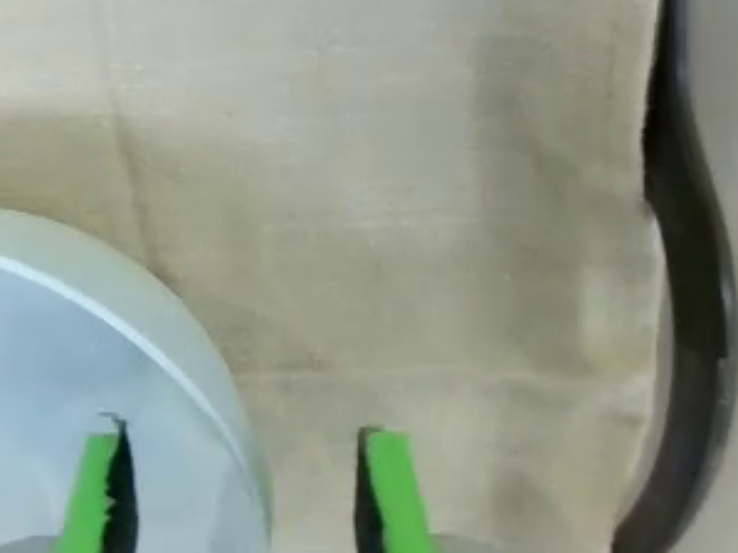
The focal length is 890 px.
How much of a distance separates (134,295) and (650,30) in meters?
0.093

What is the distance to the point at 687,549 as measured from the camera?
228 millimetres

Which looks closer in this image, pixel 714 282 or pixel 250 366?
pixel 714 282

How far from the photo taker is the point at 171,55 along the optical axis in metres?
0.160

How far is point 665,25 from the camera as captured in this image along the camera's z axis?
0.461ft

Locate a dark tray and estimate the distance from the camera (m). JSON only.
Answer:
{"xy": [679, 371], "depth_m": 0.164}

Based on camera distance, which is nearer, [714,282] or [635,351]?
[714,282]

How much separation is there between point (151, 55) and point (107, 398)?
6.6cm

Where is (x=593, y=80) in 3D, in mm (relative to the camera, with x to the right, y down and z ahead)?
(39, -33, 151)

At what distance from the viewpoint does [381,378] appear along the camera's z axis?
0.192 metres

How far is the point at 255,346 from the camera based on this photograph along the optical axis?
18.9cm

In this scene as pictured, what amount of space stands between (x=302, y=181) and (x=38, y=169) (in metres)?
0.054

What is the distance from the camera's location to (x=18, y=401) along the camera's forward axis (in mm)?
169

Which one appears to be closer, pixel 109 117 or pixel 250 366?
pixel 109 117

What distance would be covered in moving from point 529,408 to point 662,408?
0.031 metres

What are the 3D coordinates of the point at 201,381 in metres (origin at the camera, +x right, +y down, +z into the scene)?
(-0.024, 0.015, 0.129)

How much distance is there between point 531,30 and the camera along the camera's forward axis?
152 mm

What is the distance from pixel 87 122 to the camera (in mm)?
167
